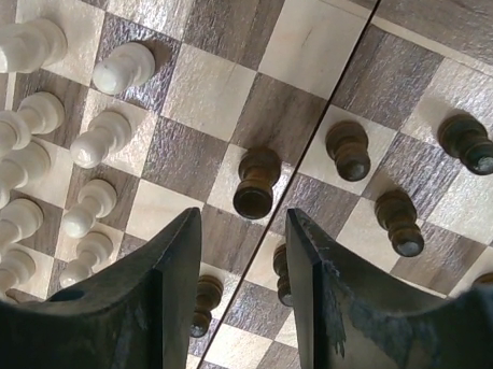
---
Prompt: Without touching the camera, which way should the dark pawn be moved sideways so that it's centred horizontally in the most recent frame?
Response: Left.

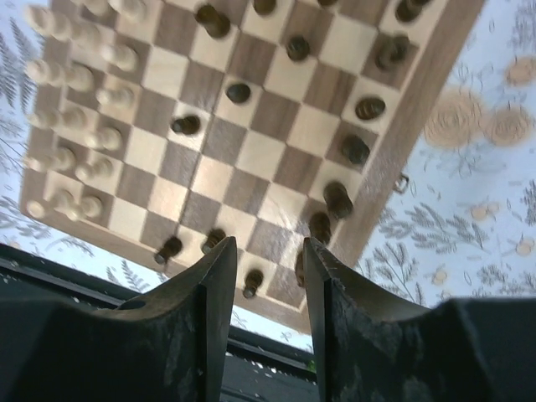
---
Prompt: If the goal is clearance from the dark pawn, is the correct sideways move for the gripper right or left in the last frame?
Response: Right.

